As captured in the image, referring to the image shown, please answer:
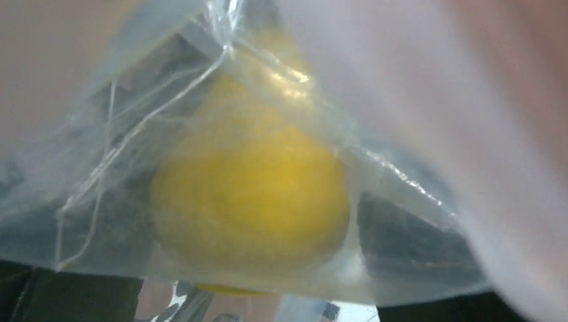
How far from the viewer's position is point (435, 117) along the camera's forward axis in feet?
0.476

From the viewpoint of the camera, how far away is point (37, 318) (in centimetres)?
6.7

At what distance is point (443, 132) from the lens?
0.144 meters

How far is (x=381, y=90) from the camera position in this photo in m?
0.147

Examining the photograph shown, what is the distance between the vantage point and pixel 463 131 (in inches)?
5.66

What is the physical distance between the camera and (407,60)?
0.488 feet

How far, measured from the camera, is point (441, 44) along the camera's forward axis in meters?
0.147

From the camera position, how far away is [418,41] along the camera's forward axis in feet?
0.486

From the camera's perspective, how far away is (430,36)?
148 millimetres
